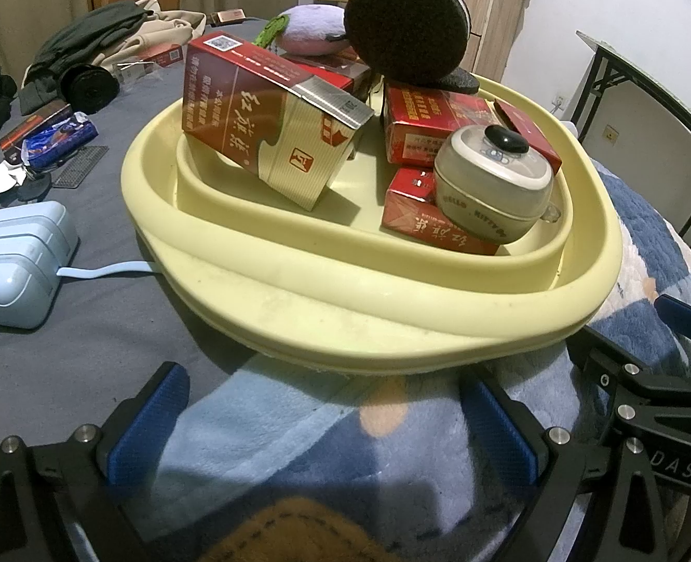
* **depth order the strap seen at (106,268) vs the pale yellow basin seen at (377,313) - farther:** strap
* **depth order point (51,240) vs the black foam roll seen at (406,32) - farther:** black foam roll seen at (406,32)
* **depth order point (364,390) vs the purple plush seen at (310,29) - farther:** purple plush seen at (310,29)
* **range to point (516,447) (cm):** 7
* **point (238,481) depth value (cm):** 8
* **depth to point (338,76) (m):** 0.16
